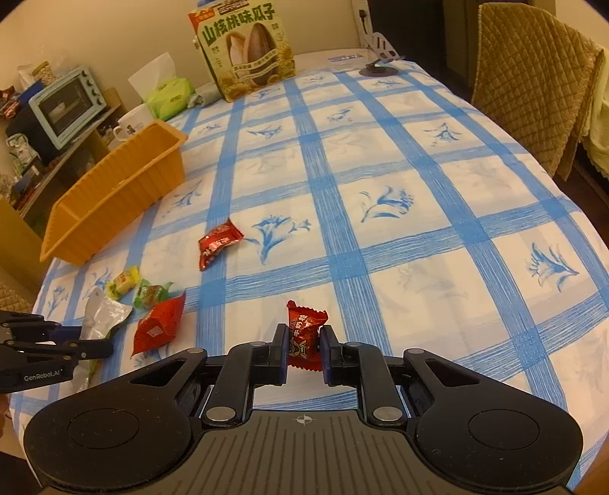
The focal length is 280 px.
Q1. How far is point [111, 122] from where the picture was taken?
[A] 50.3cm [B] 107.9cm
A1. [B] 107.9cm

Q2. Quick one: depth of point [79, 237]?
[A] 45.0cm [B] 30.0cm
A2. [B] 30.0cm

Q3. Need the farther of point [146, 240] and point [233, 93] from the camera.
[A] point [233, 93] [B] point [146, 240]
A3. [A] point [233, 93]

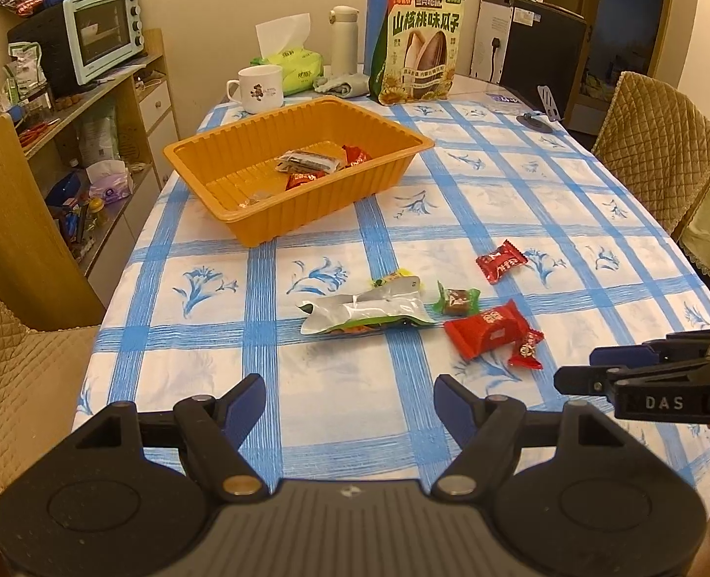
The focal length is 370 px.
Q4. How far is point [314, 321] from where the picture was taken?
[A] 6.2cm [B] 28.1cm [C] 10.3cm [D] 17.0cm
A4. [B] 28.1cm

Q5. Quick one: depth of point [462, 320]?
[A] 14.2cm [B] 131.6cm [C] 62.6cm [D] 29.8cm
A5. [D] 29.8cm

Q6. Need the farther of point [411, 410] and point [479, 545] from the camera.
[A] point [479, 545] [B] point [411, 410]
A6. [B] point [411, 410]

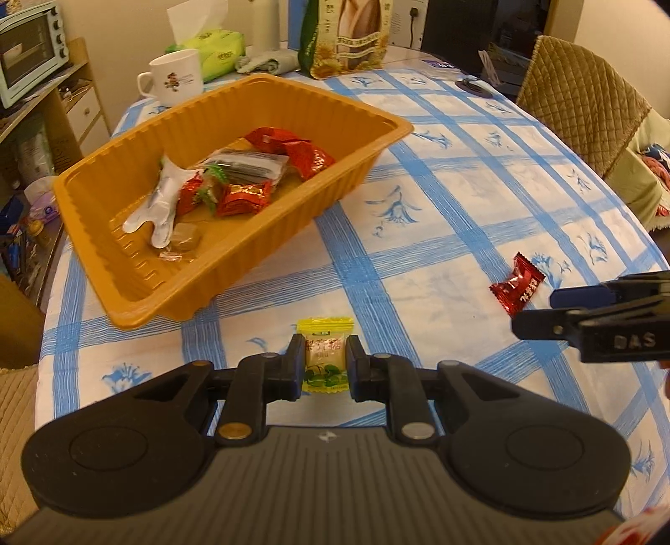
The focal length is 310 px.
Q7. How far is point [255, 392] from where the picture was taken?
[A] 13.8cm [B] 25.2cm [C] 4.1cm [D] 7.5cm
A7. [D] 7.5cm

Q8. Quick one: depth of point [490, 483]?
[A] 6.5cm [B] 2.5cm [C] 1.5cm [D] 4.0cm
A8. [D] 4.0cm

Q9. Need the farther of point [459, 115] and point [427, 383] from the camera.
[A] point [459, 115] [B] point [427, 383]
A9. [A] point [459, 115]

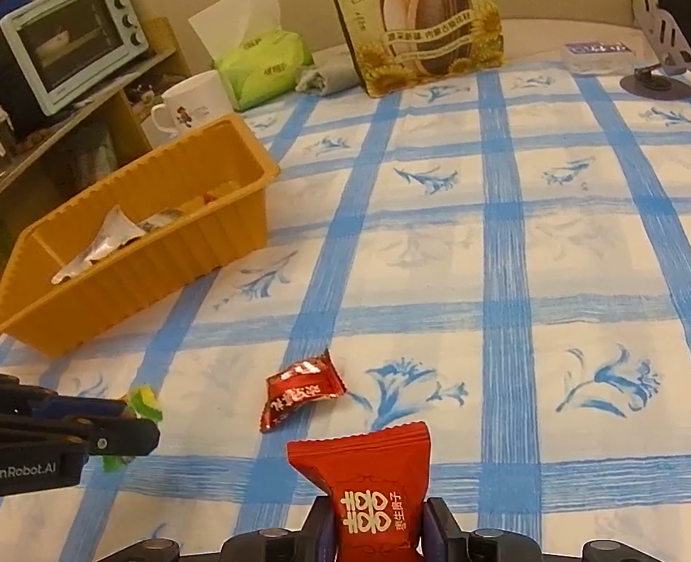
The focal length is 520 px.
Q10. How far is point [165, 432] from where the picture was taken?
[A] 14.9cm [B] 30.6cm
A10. [B] 30.6cm

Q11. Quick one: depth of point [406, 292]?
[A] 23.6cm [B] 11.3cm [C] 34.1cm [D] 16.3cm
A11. [C] 34.1cm

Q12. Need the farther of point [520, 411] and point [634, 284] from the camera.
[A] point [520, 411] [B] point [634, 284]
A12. [B] point [634, 284]

